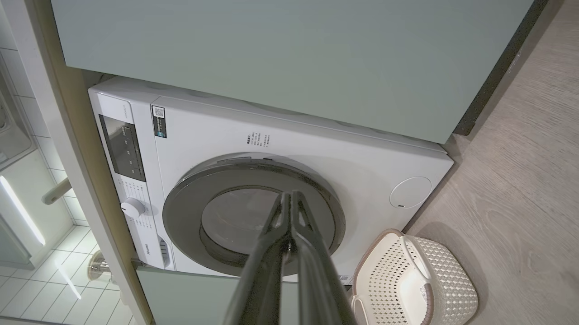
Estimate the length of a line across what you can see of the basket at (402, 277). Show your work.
True span ≈ 30.4 cm
Opposite edges: (354, 277), (467, 277)
Span in pixels = 467 − 354 = 113 px
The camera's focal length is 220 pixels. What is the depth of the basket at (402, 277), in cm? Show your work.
Distance = focal length × true span / span in pixels = 220 × 30.4 / 113 = 59.2 cm
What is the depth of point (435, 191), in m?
0.607
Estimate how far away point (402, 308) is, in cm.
63.3
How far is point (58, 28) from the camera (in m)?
0.354
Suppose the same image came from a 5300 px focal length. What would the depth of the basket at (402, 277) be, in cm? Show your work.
Distance = focal length × true span / span in pixels = 5300 × 30.4 / 113 = 1425.8 cm
